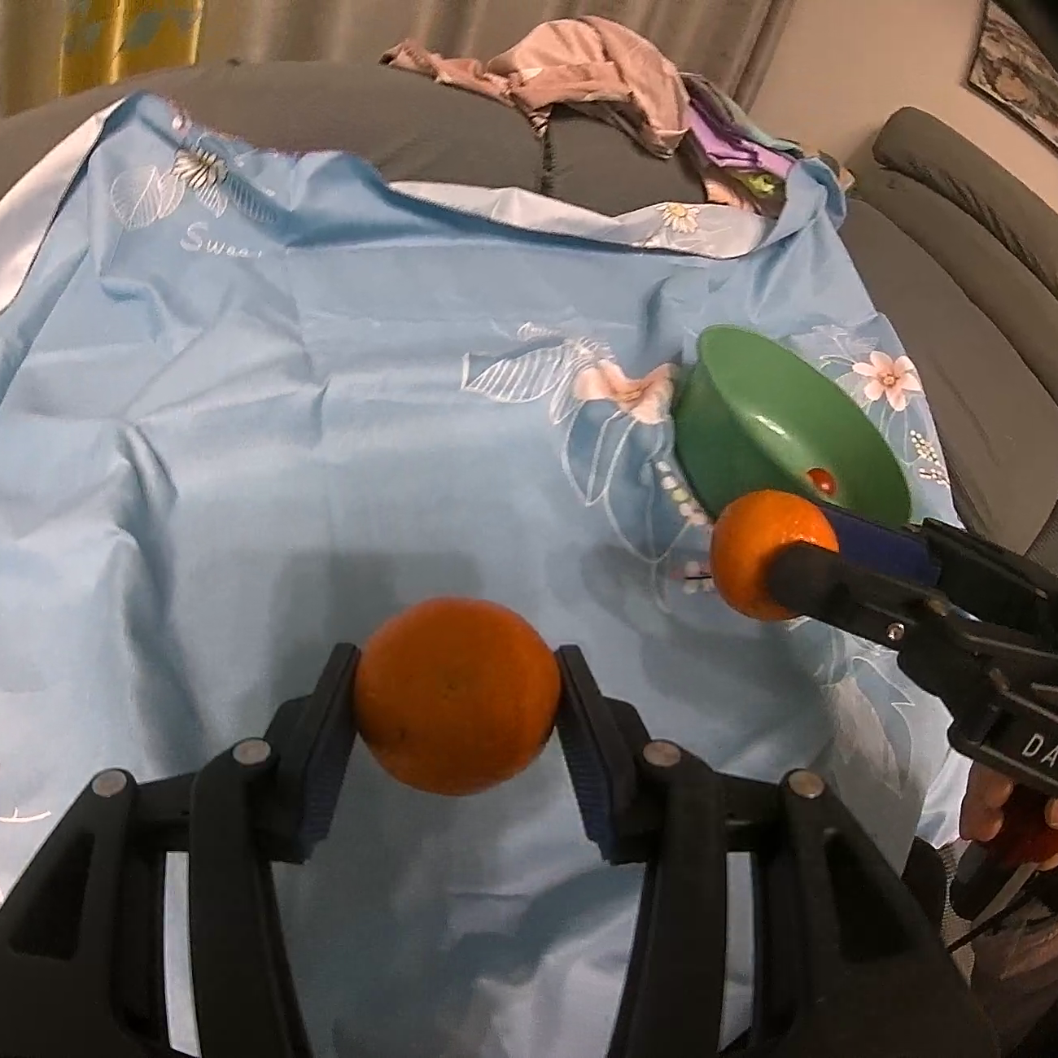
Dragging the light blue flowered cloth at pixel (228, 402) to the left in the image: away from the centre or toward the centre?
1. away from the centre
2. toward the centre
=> 1
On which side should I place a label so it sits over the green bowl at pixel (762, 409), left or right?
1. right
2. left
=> 1
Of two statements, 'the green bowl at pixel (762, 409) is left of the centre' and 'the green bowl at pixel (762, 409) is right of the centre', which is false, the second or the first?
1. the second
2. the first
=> 2
